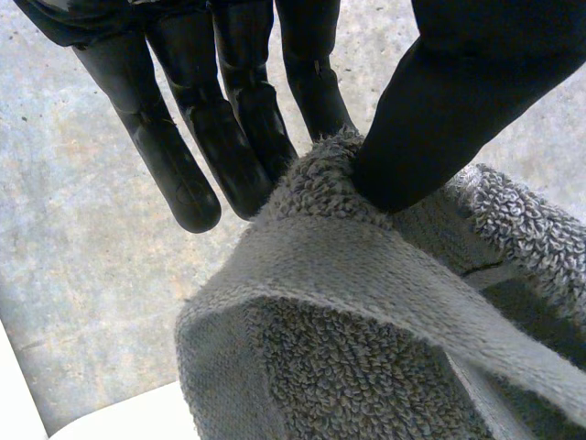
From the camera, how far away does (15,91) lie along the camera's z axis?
531 millimetres

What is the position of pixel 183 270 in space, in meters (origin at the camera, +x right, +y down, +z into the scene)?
(-0.183, 0.079, 0.596)

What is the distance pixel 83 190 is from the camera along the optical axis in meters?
0.558

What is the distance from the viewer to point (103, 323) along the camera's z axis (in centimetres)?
57.6

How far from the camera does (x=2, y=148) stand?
0.532m

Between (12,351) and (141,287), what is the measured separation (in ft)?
0.665

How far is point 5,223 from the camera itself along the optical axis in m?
0.540

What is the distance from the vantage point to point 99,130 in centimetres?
55.7

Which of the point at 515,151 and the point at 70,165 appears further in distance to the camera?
the point at 515,151

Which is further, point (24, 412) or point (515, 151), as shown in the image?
point (515, 151)

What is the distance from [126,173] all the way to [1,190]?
0.180 m

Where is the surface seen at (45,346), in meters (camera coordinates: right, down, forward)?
(-0.392, 0.194, 0.561)

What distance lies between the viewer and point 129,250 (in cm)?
57.7

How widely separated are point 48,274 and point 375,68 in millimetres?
645

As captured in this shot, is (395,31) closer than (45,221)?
No

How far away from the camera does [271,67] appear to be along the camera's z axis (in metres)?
0.605

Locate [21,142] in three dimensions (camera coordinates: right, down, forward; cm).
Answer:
(-41.1, -12.1, 53.7)

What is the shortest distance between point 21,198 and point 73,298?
0.563 ft

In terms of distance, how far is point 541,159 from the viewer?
723 millimetres

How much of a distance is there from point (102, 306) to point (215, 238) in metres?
0.210
